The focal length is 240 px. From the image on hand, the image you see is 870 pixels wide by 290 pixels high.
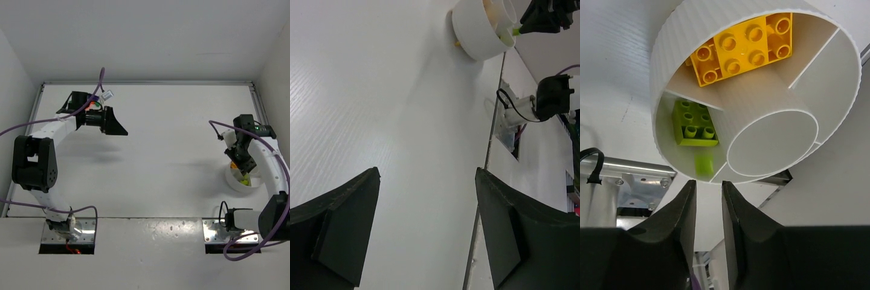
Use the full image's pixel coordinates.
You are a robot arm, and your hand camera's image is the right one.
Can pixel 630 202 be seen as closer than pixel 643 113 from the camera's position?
No

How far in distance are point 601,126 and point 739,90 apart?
17.1 cm

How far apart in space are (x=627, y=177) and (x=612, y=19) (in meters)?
0.184

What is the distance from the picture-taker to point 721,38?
13.5 cm

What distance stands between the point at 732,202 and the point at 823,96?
15.2 cm

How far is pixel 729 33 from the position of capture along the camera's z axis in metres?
0.136

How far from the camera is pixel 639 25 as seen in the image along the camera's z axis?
0.189 meters

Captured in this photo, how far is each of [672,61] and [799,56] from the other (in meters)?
0.079

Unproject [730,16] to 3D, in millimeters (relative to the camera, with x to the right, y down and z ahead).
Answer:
(2, -65, 120)

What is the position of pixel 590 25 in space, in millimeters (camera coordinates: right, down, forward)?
(-105, -93, 179)

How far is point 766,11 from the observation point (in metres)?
0.115

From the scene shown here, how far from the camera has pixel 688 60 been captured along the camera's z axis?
15.3 centimetres

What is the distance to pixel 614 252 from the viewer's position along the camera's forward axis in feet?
0.101

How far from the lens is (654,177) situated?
0.320 metres

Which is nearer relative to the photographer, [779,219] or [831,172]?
[831,172]

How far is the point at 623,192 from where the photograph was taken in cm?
29.1

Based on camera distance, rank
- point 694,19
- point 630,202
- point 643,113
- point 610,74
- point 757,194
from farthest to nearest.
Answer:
point 757,194 → point 630,202 → point 643,113 → point 610,74 → point 694,19
